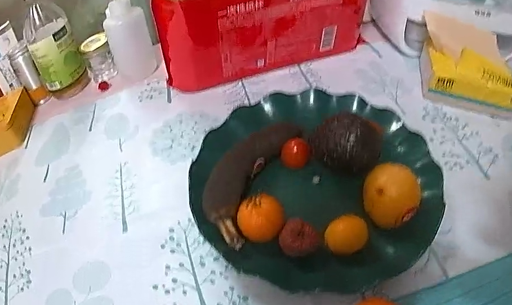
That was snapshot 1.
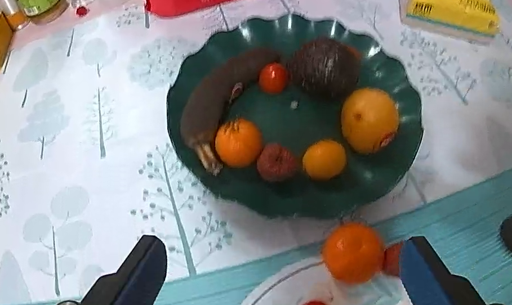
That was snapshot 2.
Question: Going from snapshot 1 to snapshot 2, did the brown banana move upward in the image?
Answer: yes

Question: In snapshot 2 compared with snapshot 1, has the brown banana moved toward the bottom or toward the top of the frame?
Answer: toward the top

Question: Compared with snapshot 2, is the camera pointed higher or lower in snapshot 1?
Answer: higher

